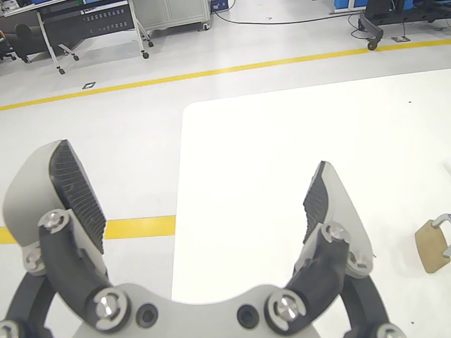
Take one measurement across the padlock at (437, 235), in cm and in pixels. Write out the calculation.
True span ≈ 4.1 cm
Endpoints: (431, 220), (449, 262)
Apparent span = √((449 − 431)² + (262 − 220)²) = 46 px
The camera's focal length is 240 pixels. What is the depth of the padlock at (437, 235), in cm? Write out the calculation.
Depth = focal length × true span ÷ apparent span = 240 × 4.1 ÷ 46 = 21.4 cm
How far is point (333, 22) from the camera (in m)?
2.66
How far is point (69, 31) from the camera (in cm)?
274.3
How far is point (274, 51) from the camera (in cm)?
239.3
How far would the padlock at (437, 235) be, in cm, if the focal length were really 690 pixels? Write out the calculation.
Depth = focal length × true span ÷ apparent span = 690 × 4.1 ÷ 46 = 61.5 cm
